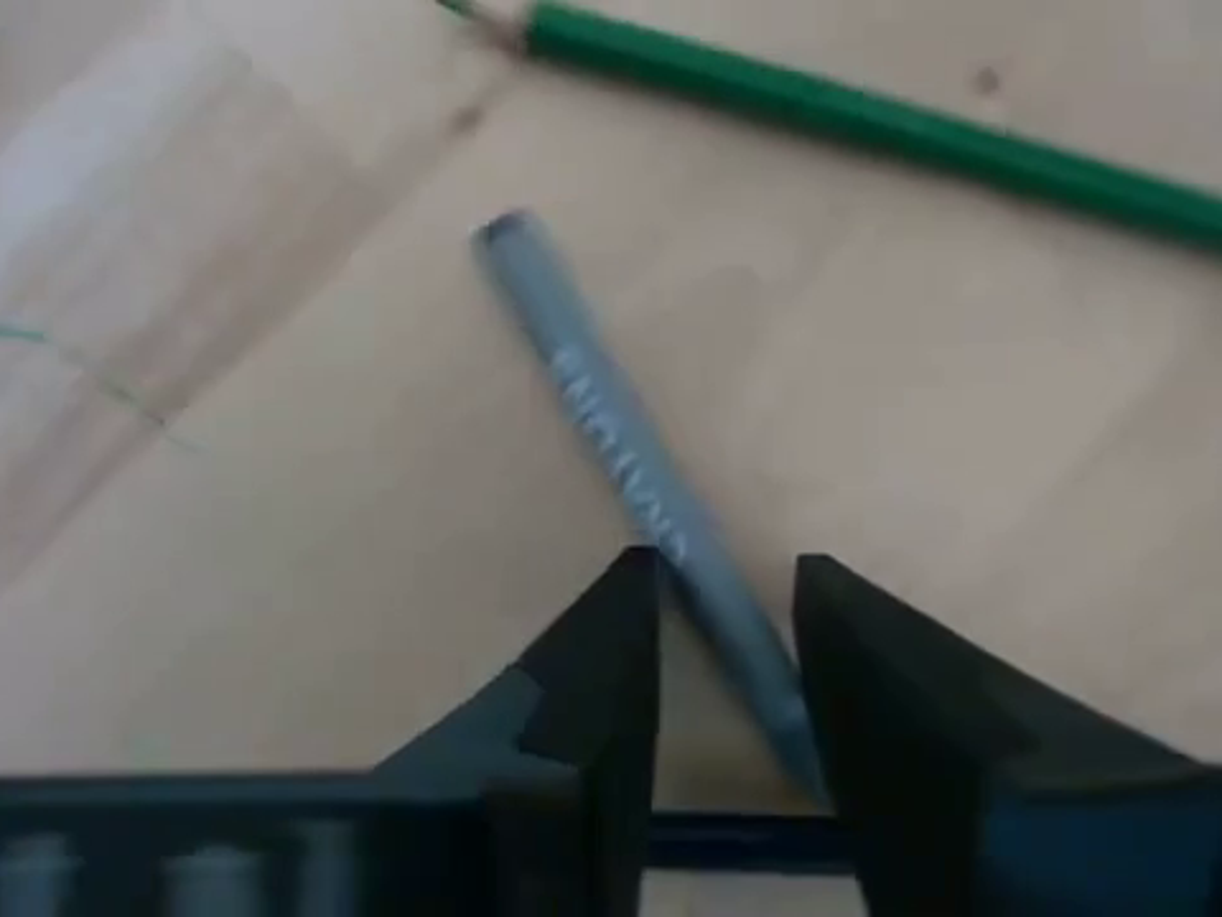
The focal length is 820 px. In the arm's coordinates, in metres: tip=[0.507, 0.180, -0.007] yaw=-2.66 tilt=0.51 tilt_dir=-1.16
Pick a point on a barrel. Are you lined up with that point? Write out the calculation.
Barrel: pixel (698, 592)
Where the gripper would land: (735, 596)
Offset right in the picture ≈ -0.007 m
Offset up in the picture ≈ 0.000 m
Picture right, in the arm's axes = (cos(yaw), sin(yaw)) = (cos(-2.66), sin(-2.66)) = (-0.886, -0.463)
Picture up, in the arm's axes = (-sin(yaw), cos(yaw)) = (0.463, -0.886)
Move = offset right × picture right + offset up × picture up = -0.007 × (-0.886, -0.463) + 0.000 × (0.463, -0.886) = (0.006, 0.003) m
Target = tip + move = (0.507, 0.180) + (0.006, 0.003) = (0.513, 0.183) m
Length of the move = √(0.006² + 0.003²) = 0.007 m
Lined up (within 0.02 m)? 0.007 < 0.02, so yes
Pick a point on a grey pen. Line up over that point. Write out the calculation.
Grey pen: pixel (586, 383)
Where the gripper would land: (735, 596)
Offset right in the picture ≈ -0.020 m
Offset up in the picture ≈ 0.025 m
Picture right, in the arm's axes = (cos(yaw), sin(yaw)) = (cos(-2.66), sin(-2.66)) = (-0.886, -0.463)
Picture up, in the arm's axes = (-sin(yaw), cos(yaw)) = (0.463, -0.886)
Move = offset right × picture right + offset up × picture up = -0.020 × (-0.886, -0.463) + 0.025 × (0.463, -0.886) = (0.029, -0.013) m
Target = tip + move = (0.507, 0.180) + (0.029, -0.013) = (0.536, 0.167) m
Length of the move = √(0.029² + (-0.013)²) = 0.032 m
Lined up before moving (within 0.02 m)? 0.032 ≥ 0.02, so no
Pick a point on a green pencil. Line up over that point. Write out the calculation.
Green pencil: pixel (991, 159)
Where the gripper would land: (735, 596)
Offset right in the picture ≈ 0.030 m
Offset up in the picture ≈ 0.054 m
Picture right, in the arm's axes = (cos(yaw), sin(yaw)) = (cos(-2.66), sin(-2.66)) = (-0.886, -0.463)
Picture up, in the arm's axes = (-sin(yaw), cos(yaw)) = (0.463, -0.886)
Move = offset right × picture right + offset up × picture up = 0.030 × (-0.886, -0.463) + 0.054 × (0.463, -0.886) = (-0.002, -0.062) m
Target = tip + move = (0.507, 0.180) + (-0.002, -0.062) = (0.505, 0.118) m
Length of the move = √((-0.002)² + (-0.062)²) = 0.062 m
Lined up before moving (within 0.02 m)? 0.062 ≥ 0.02, so no
